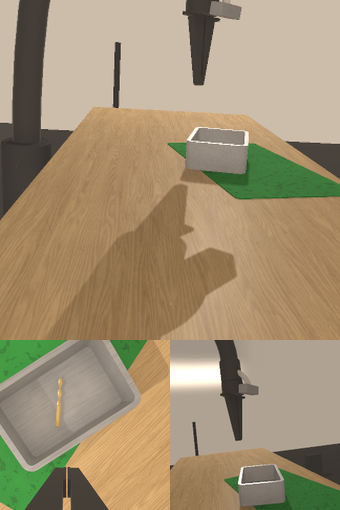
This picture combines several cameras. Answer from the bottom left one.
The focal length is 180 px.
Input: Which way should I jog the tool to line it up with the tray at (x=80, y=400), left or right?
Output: right
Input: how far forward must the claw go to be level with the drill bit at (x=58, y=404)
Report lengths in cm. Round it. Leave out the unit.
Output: 13
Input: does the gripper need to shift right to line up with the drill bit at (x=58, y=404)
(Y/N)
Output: N.
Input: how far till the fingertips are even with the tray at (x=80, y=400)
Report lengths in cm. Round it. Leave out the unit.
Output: 14
